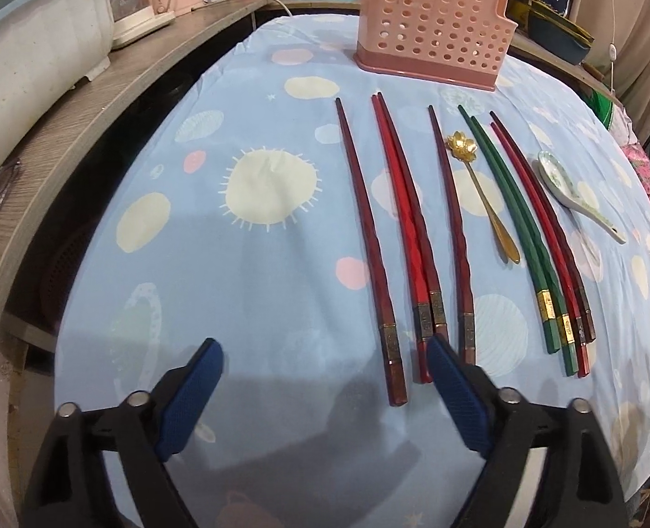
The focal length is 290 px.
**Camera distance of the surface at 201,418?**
4 inches

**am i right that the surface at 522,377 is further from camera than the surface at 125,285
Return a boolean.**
false

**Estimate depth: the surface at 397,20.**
8 inches

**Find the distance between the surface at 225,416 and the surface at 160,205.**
6 inches

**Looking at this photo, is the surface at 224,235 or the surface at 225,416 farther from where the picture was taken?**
the surface at 224,235

